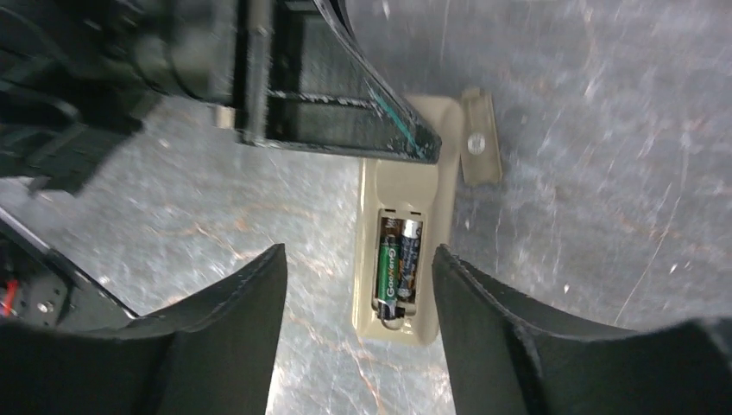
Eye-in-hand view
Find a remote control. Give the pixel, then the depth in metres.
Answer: (x=406, y=186), 0.18 meters
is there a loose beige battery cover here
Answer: Yes.
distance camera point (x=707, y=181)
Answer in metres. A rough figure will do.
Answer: Maybe 0.21 meters.
